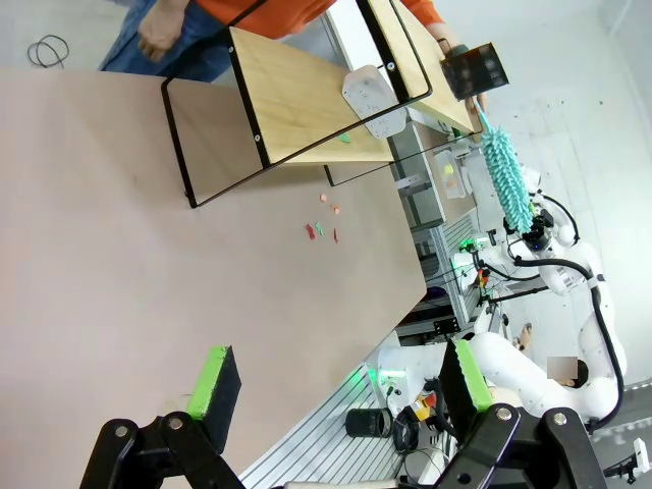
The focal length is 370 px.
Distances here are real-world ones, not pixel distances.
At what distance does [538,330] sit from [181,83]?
13.372 ft

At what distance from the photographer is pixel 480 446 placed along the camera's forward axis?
0.083 m

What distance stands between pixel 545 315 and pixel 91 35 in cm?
442.1

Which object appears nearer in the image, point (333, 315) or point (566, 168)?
point (333, 315)

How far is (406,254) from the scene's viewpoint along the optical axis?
1134 millimetres

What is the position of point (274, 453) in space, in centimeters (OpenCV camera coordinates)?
(-12.6, 41.1, 70.8)

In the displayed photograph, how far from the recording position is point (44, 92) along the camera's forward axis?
32.6 centimetres

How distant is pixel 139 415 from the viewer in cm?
36.1

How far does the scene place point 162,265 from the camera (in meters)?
0.446

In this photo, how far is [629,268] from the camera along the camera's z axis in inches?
116.16

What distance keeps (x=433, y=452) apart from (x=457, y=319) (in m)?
1.180

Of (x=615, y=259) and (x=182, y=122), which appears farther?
(x=615, y=259)

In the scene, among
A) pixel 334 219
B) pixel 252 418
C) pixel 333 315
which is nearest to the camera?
pixel 252 418

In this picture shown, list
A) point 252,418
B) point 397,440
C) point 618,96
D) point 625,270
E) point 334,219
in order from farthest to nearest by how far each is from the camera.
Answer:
1. point 625,270
2. point 618,96
3. point 397,440
4. point 334,219
5. point 252,418

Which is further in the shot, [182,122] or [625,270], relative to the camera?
[625,270]

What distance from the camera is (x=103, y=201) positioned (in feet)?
1.277

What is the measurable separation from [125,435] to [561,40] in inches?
168.59

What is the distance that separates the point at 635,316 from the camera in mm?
2979

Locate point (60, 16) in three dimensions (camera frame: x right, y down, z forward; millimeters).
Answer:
(-1240, -1113, 1052)

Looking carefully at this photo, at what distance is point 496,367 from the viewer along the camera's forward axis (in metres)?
0.876

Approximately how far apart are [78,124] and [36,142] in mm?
68

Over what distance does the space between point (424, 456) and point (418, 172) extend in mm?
1612

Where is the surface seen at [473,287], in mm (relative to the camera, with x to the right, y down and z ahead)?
(1007, 187, 2518)
